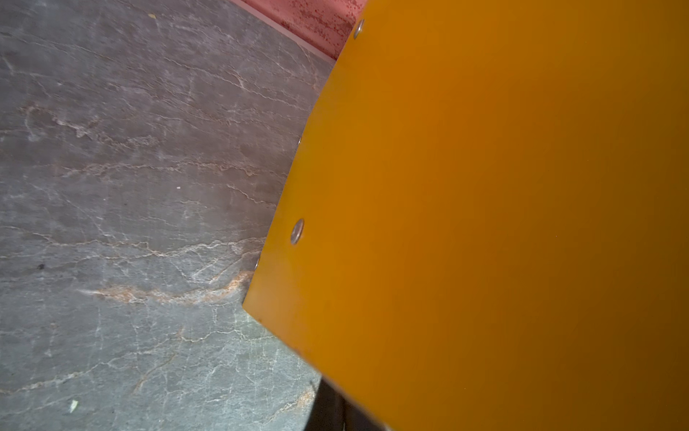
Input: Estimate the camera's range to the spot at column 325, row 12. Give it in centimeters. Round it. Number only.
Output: 30
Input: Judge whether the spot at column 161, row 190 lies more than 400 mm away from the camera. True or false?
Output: False
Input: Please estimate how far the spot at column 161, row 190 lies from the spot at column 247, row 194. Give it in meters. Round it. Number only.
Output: 0.07
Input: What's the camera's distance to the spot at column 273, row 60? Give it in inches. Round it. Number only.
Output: 11
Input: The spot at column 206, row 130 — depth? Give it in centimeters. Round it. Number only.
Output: 23
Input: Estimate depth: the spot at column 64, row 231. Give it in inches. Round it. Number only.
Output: 7
